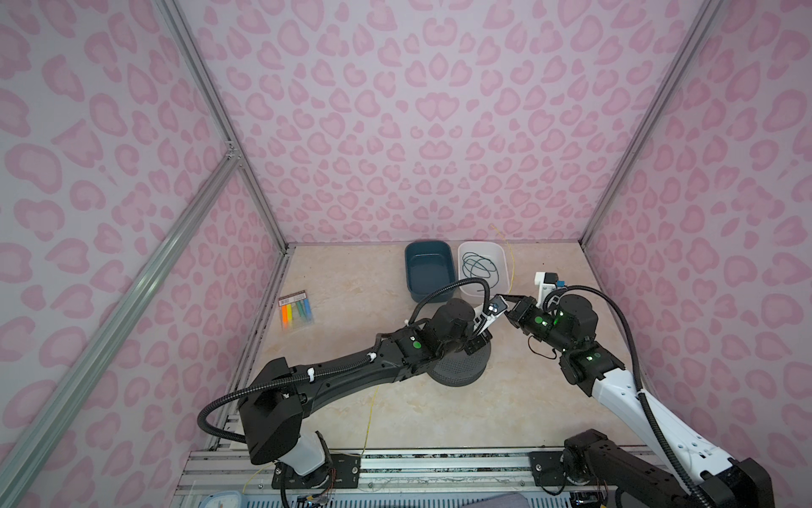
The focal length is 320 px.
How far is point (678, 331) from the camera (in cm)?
84.4
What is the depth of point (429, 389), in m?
0.88
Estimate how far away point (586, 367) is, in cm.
56.4
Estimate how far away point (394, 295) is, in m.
1.08
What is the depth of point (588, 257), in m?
1.25
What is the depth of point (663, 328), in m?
0.90
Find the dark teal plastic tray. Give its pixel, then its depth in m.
(431, 264), 1.171 m
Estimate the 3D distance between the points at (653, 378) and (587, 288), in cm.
47.9
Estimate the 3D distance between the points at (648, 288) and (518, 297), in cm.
51.2
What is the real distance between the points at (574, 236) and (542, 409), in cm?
71.8
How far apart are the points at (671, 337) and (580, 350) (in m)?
0.47
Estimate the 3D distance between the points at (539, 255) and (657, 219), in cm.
38.0
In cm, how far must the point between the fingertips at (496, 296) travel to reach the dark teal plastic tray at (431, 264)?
43.4
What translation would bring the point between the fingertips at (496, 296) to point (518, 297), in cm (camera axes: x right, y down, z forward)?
3.8, -0.2, -4.7
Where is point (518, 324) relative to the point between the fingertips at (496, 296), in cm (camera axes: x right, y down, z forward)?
2.3, 5.1, -9.6
